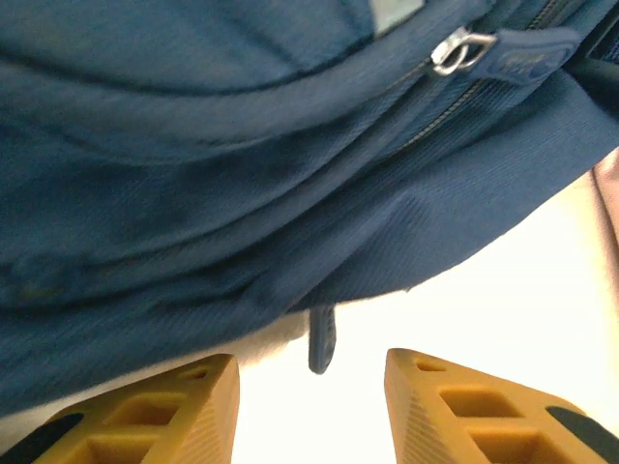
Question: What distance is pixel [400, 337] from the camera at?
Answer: 13.2 centimetres

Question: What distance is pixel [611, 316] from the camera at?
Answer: 17.0 centimetres

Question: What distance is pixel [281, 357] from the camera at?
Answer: 11.7 centimetres

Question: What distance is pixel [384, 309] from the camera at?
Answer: 12.9 centimetres

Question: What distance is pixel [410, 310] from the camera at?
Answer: 13.3 centimetres

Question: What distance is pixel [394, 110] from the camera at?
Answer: 6.9 centimetres

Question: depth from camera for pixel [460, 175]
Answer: 7.6 centimetres

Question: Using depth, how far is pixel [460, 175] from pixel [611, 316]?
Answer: 15.2 centimetres

